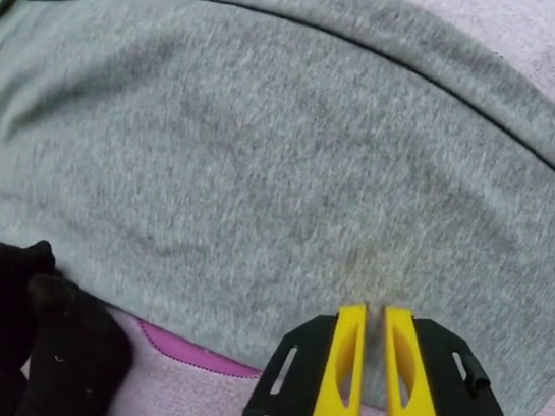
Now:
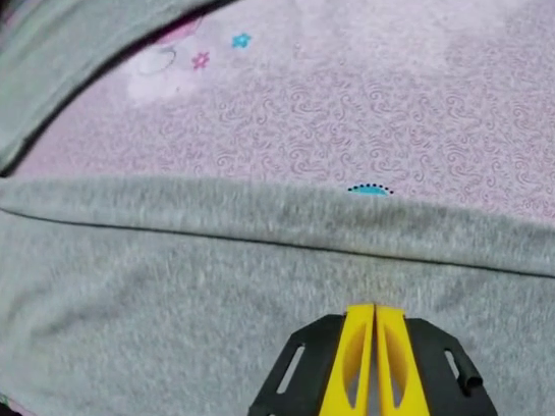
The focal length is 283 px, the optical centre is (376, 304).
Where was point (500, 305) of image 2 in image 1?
[552, 215]
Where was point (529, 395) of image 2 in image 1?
[542, 333]
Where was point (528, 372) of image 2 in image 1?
[551, 306]
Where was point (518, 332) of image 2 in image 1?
out of view
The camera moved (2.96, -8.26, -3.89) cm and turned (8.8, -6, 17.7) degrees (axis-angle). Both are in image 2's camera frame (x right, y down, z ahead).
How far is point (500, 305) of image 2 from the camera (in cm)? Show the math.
In image 1: (552, 215)
Lens distortion: too large to triangulate
Depth ≈ 22.5 cm
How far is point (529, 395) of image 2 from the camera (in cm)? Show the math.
In image 1: (542, 333)
Lens distortion: too large to triangulate
Depth ≈ 25.7 cm
